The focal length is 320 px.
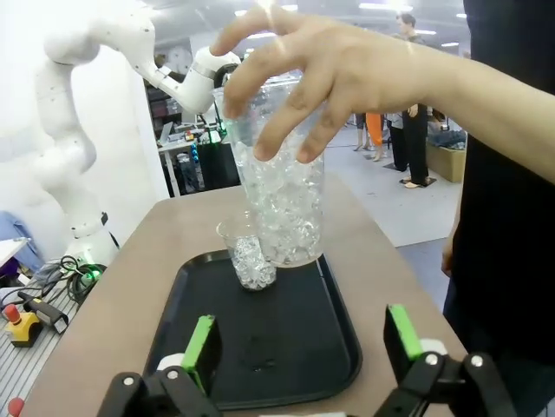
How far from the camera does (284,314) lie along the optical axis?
0.408 metres

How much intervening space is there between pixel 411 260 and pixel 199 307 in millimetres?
1974

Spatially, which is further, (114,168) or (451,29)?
(451,29)

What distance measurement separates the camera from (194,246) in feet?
2.132

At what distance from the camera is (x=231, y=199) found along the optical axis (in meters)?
0.883

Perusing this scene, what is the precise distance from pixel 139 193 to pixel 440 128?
4.305m

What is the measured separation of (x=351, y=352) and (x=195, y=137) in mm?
3138

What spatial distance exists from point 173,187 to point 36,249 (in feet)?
5.030

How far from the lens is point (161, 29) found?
4.450 meters

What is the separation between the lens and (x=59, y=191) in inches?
27.48

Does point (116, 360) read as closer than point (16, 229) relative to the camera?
Yes

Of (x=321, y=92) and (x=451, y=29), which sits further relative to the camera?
(x=451, y=29)

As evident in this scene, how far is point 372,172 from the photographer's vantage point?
12.812 feet

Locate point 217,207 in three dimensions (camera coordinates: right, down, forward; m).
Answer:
(-0.146, -0.031, 0.843)

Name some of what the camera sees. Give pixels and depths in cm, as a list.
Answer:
- black tray [286,344]: 35.6 cm

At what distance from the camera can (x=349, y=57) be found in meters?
0.183

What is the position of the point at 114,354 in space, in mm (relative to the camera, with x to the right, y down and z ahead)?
(-219, 189, 375)

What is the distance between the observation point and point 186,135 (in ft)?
10.838
